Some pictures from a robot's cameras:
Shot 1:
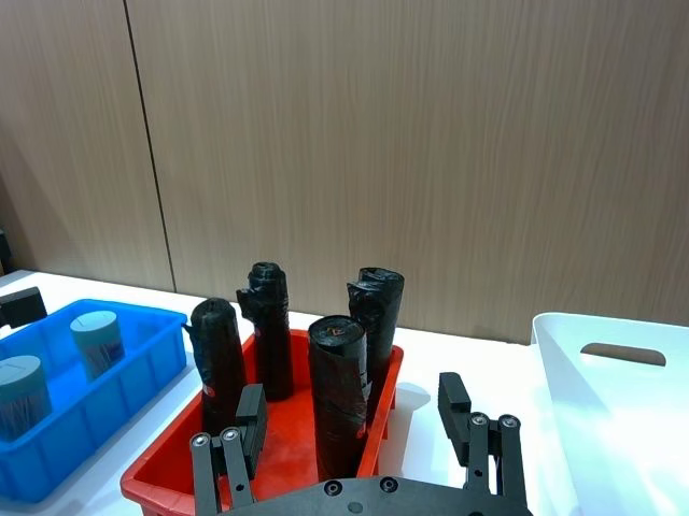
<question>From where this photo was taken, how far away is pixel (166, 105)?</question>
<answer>25.1 in</answer>
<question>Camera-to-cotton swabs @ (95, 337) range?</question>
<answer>19.2 in</answer>
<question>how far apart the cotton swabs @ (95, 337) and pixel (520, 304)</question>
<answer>21.3 in</answer>
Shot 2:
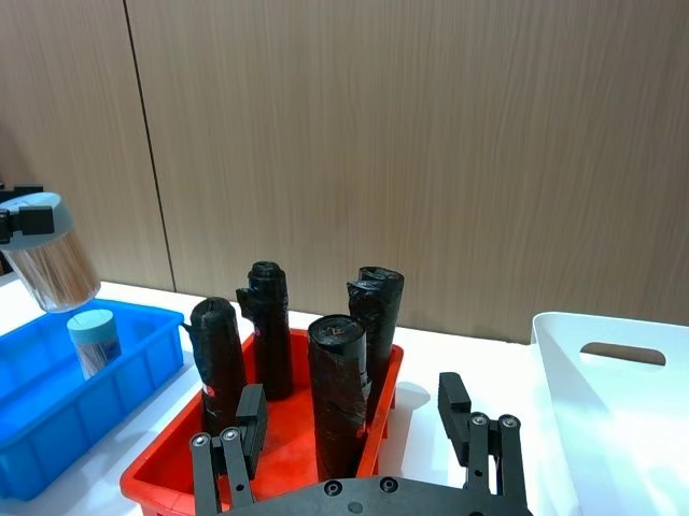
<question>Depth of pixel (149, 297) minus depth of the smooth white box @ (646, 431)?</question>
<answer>12.1 in</answer>
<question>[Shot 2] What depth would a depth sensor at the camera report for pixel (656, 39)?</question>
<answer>17.1 in</answer>
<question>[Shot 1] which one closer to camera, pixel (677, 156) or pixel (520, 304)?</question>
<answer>pixel (677, 156)</answer>
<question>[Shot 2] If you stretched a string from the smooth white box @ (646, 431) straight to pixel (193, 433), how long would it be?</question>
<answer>17.9 in</answer>
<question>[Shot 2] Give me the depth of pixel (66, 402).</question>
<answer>15.2 in</answer>
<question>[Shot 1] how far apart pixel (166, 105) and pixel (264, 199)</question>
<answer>8.1 in</answer>
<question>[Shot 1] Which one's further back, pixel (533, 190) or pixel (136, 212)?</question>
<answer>pixel (136, 212)</answer>
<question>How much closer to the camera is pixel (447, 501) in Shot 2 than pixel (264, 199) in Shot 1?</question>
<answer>21.2 in</answer>
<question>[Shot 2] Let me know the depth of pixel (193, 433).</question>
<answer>14.9 in</answer>
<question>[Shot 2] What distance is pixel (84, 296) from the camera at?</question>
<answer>13.2 in</answer>
